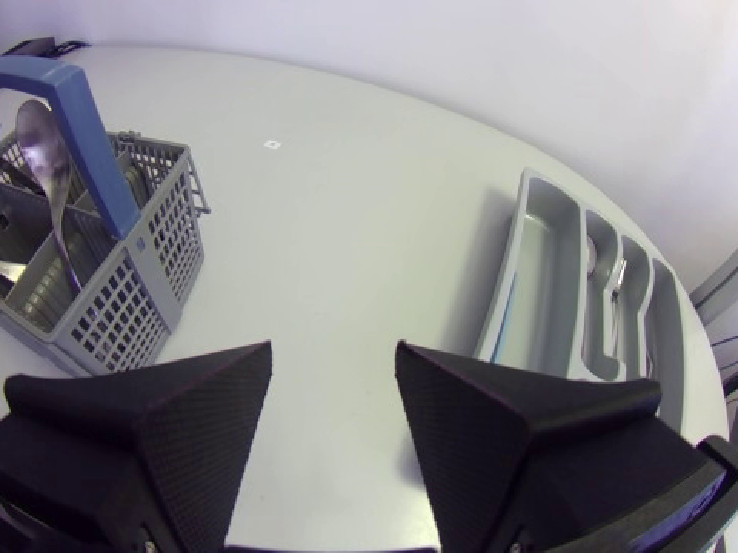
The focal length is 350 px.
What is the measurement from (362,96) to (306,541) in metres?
0.58

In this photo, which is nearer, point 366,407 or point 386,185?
point 366,407

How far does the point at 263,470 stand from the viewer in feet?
0.66

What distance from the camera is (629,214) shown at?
1.968ft

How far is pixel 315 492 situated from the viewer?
0.660 feet

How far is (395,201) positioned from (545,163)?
332mm

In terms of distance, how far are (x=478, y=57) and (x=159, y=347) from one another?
23.72 inches

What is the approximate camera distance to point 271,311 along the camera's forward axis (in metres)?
0.27

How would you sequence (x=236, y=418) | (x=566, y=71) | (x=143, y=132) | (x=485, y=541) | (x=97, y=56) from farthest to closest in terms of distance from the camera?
(x=97, y=56), (x=566, y=71), (x=143, y=132), (x=236, y=418), (x=485, y=541)

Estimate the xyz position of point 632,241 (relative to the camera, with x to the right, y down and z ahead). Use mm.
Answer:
(354, -40, 368)

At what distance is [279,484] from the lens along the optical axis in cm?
19.9

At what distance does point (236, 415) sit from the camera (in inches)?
3.25

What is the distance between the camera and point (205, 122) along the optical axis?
403mm

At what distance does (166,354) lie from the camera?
0.750ft

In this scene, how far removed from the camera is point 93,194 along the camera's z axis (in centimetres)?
11.9

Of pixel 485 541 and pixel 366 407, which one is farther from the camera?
pixel 366 407

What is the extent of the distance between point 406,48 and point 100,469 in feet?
2.09

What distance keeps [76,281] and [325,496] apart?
0.697 feet

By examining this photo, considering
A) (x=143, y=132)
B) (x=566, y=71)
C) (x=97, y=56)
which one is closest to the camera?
(x=143, y=132)

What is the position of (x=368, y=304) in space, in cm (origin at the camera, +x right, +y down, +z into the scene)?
(-0.1, 2.4, 29.6)

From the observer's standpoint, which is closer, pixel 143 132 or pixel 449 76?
pixel 143 132

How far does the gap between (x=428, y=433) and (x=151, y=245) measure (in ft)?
0.57

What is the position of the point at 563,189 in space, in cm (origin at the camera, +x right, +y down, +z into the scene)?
(24.4, -10.4, 37.7)
